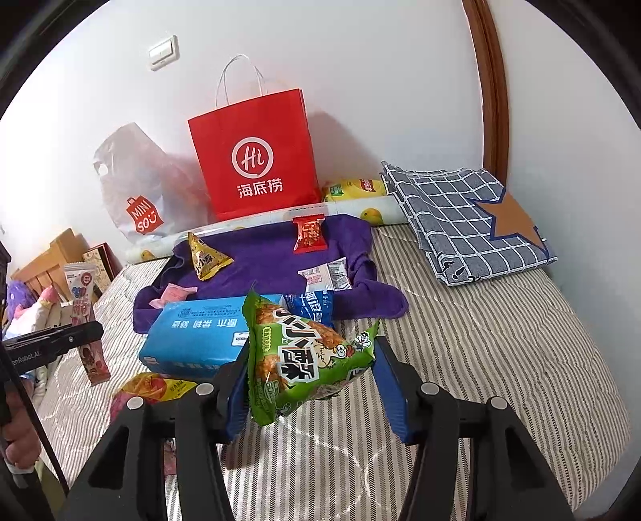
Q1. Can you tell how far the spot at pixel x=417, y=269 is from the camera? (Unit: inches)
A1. around 13.3in

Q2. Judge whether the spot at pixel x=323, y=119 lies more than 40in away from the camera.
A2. no

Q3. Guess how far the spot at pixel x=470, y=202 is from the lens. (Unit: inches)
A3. around 15.5in

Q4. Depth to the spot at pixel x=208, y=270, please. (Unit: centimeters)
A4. around 38.7cm

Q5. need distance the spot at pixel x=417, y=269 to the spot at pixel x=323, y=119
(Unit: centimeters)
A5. around 39.8cm

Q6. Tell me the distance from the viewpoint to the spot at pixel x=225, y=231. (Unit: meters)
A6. around 0.443m

